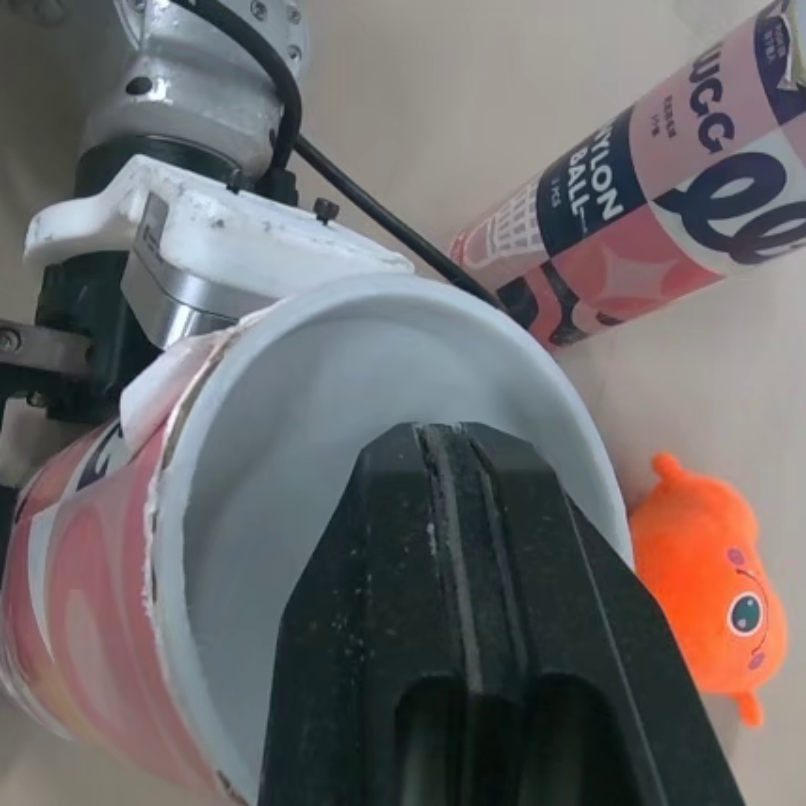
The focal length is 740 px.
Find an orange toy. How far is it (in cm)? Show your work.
Position in the image: (701, 567)
Opposite edges: (653, 460), (764, 680)
Size in pixels = √((764 − 653)² + (680 − 460)²) = 246 px
Actual size ≈ 9.6 cm
Depth = focal length × actual size ÷ size in pixels = 740 × 9.6 ÷ 246 = 28.9 cm
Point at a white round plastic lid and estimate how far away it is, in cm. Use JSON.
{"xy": [353, 358], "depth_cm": 10.4}
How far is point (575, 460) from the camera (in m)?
0.102
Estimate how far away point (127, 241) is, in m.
0.172
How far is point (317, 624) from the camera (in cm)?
6.4
